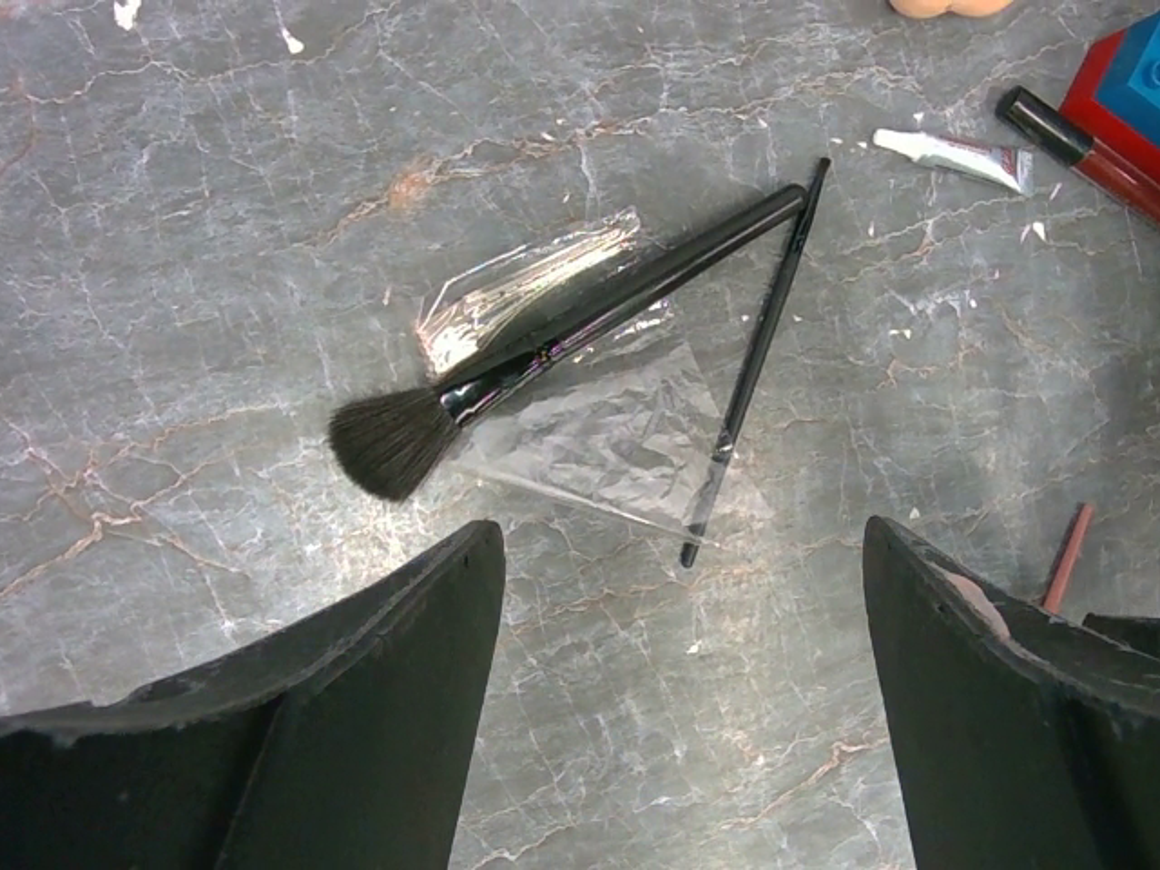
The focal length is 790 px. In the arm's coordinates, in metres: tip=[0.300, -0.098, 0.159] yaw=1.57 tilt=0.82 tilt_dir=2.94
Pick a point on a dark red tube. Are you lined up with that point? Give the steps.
Dark red tube: at (1026, 113)
Spot straight below the gripper: (601, 454)
Error right in the image ~ 0.166 m
Error up in the image ~ 0.130 m
Image right, in the arm's axes = (cos(yaw), sin(yaw)) = (cos(1.57), sin(1.57)) = (0.001, 1.000)
Image up, in the arm's axes = (-sin(yaw), cos(yaw)) = (-1.000, 0.001)
Move = error right * image right + error up * image up = 0.166 * (0.001, 1.000) + 0.130 * (-1.000, 0.001) = (-0.130, 0.166) m
New position = tip + move = (0.300, -0.098) + (-0.130, 0.166) = (0.170, 0.068) m
Length of the move = sqrt((-0.130)**2 + 0.166**2) = 0.211 m
Lined up (within 0.02 m)? 0.211 >= 0.02, so no
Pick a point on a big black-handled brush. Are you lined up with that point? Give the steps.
Big black-handled brush: at (392, 430)
Spot straight below the gripper: (601, 454)
Error right in the image ~ -0.072 m
Error up in the image ~ 0.012 m
Image right, in the arm's axes = (cos(yaw), sin(yaw)) = (cos(1.57), sin(1.57)) = (0.001, 1.000)
Image up, in the arm's axes = (-sin(yaw), cos(yaw)) = (-1.000, 0.001)
Move = error right * image right + error up * image up = -0.072 * (0.001, 1.000) + 0.012 * (-1.000, 0.001) = (-0.012, -0.072) m
New position = tip + move = (0.300, -0.098) + (-0.012, -0.072) = (0.288, -0.170) m
Length of the move = sqrt((-0.012)**2 + (-0.072)**2) = 0.073 m
Lined up (within 0.02 m)? 0.073 >= 0.02, so no
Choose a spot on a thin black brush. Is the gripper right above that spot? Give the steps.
Thin black brush: at (765, 327)
Spot straight below the gripper: (601, 454)
Error right in the image ~ 0.063 m
Error up in the image ~ 0.048 m
Image right, in the arm's axes = (cos(yaw), sin(yaw)) = (cos(1.57), sin(1.57)) = (0.001, 1.000)
Image up, in the arm's axes = (-sin(yaw), cos(yaw)) = (-1.000, 0.001)
Move = error right * image right + error up * image up = 0.063 * (0.001, 1.000) + 0.048 * (-1.000, 0.001) = (-0.048, 0.063) m
New position = tip + move = (0.300, -0.098) + (-0.048, 0.063) = (0.252, -0.035) m
Length of the move = sqrt((-0.048)**2 + 0.063**2) = 0.079 m
Lined up (within 0.02 m)? 0.079 >= 0.02, so no
